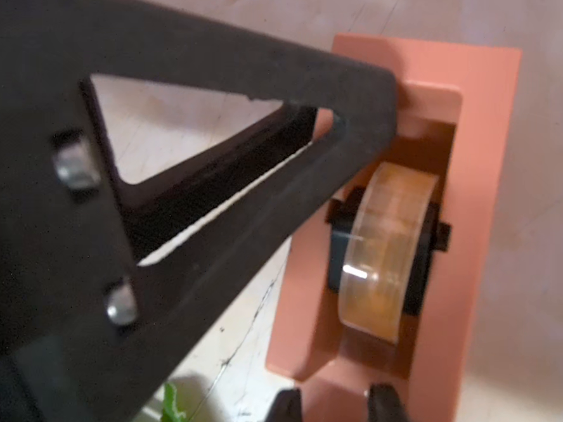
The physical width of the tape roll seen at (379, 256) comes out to 16 mm.
